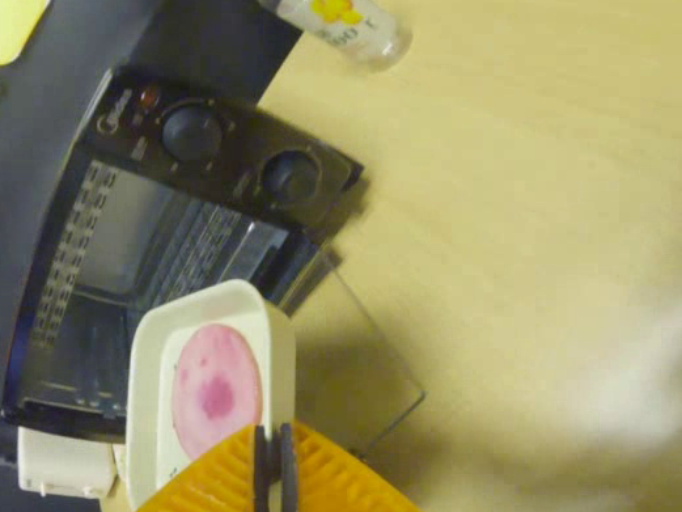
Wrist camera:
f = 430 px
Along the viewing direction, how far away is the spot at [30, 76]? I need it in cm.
43.4 cm
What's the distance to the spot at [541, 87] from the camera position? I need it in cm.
23.0 cm
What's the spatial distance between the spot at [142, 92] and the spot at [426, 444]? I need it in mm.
270 mm
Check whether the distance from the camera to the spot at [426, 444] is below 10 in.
Yes
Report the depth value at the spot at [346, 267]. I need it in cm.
31.0 cm
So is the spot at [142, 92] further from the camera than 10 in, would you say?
No
